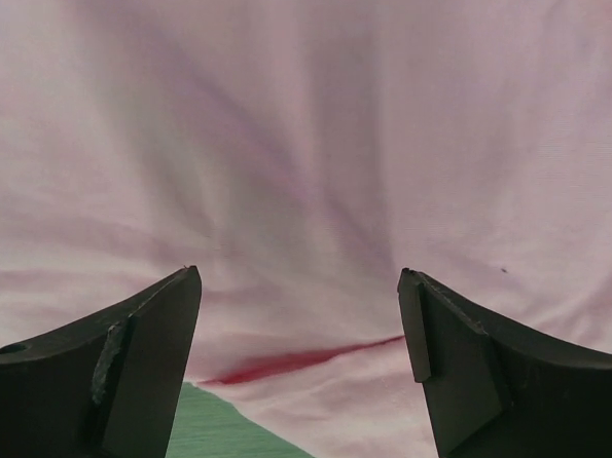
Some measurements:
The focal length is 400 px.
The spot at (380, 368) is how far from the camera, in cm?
Looks like 19.9 cm.

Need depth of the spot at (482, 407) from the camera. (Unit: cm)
The depth is 8.5 cm.

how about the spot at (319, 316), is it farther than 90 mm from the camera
Yes.

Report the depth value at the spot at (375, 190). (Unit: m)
Roughly 0.172 m.

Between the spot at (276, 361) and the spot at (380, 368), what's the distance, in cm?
Somewhere around 5.2 cm.

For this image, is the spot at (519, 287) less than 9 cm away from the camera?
No.

